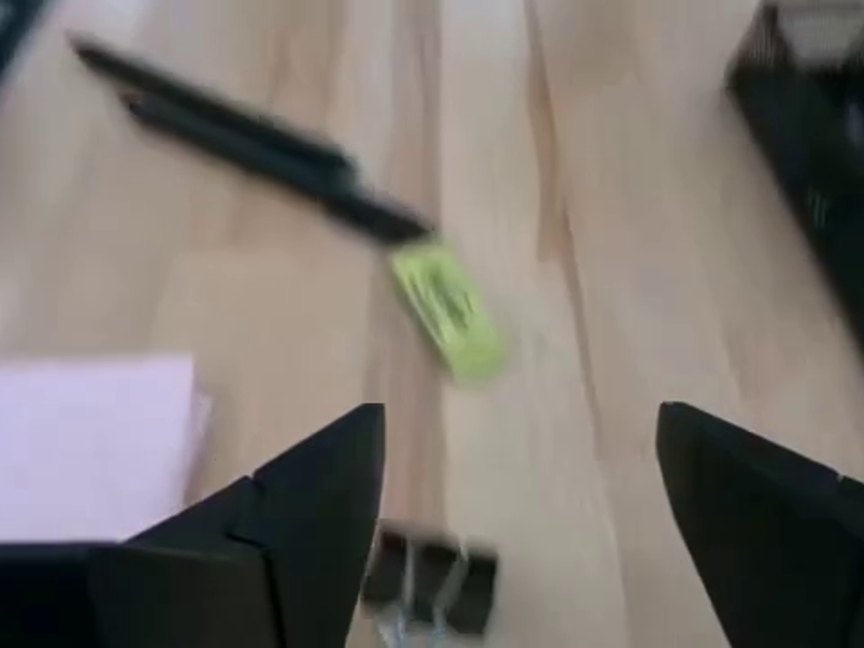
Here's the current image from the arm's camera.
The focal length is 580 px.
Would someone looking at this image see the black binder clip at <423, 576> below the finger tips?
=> Yes
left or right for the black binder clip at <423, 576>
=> Left
